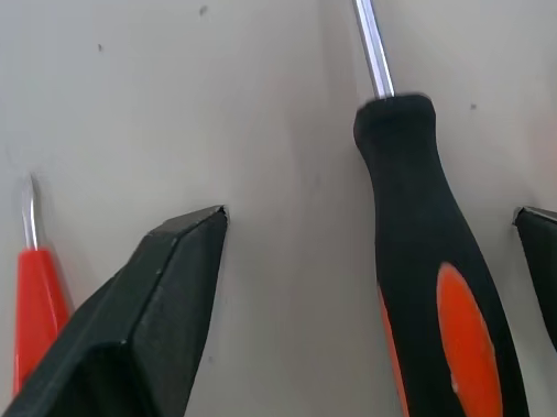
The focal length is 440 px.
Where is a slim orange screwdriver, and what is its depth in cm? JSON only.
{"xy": [34, 298], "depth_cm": 9.9}
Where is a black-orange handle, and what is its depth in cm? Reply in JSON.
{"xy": [438, 298], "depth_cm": 8.2}
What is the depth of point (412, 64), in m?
0.11
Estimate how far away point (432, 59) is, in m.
0.12
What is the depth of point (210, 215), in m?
0.09
